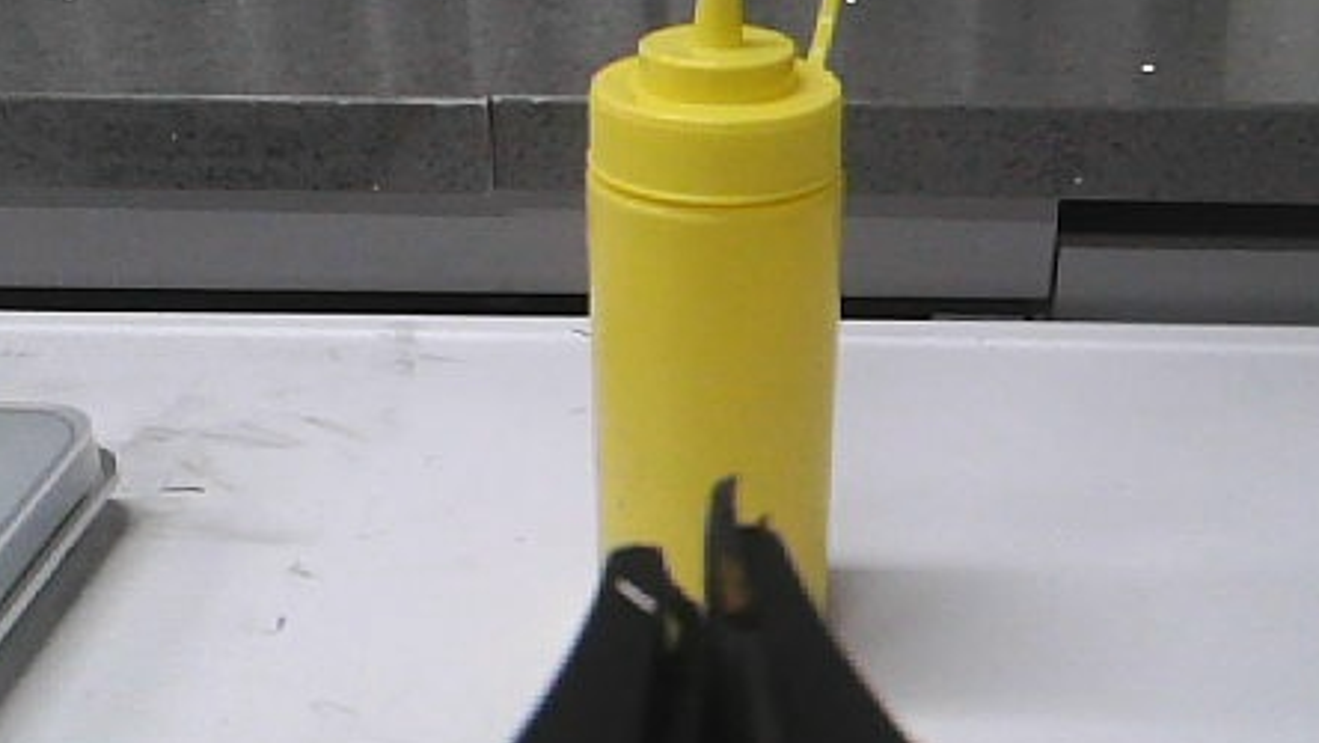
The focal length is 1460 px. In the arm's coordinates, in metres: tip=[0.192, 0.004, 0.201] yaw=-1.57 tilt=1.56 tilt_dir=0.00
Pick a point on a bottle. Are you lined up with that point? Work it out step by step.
Bottle: at (714, 316)
Spot straight below the gripper: below the picture
Gap right in the picture ≈ 0.001 m
Gap up in the picture ≈ 0.210 m
Picture right, in the arm's axes = (cos(yaw), sin(yaw)) = (cos(-1.57), sin(-1.57)) = (0.001, -1.000)
Picture up, in the arm's axes = (-sin(yaw), cos(yaw)) = (1.000, 0.001)
Move = gap right × picture right + gap up × picture up = 0.001 × (0.001, -1.000) + 0.210 × (1.000, 0.001) = (0.210, -0.001) m
Target = tip + move = (0.192, 0.004) + (0.210, -0.001) = (0.402, 0.003) m
Length of the move = √(0.210² + (-0.001)²) = 0.210 m
Lined up (within 0.02 m)? 0.210 ≥ 0.02, so no
